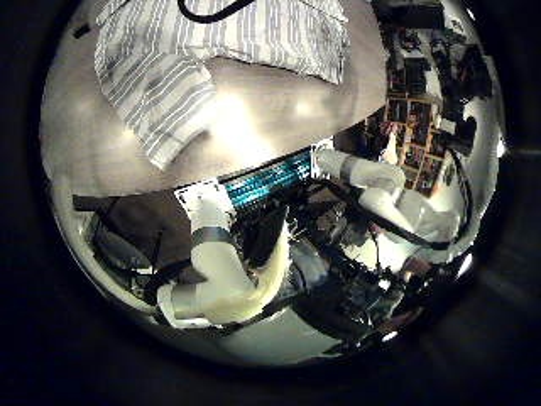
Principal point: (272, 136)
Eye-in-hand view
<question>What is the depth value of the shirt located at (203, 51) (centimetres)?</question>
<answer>About 16.5 cm</answer>
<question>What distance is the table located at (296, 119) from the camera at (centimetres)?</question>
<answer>About 30.9 cm</answer>
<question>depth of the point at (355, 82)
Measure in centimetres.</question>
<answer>About 41.1 cm</answer>
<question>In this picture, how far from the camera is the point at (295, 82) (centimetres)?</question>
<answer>About 28.6 cm</answer>
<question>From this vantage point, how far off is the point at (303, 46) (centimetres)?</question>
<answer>About 27.3 cm</answer>
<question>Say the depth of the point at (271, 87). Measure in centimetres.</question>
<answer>About 26.1 cm</answer>
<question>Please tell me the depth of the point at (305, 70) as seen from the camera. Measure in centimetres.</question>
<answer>About 26.8 cm</answer>
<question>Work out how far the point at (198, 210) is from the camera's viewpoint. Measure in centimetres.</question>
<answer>About 26.0 cm</answer>
